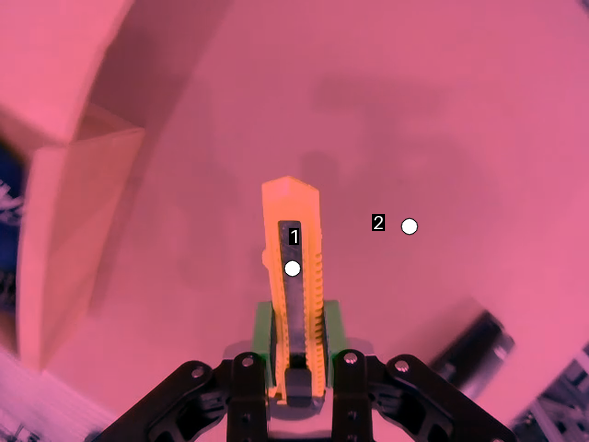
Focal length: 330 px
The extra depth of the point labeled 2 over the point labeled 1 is 75 mm.
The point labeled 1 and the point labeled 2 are 110 mm apart.
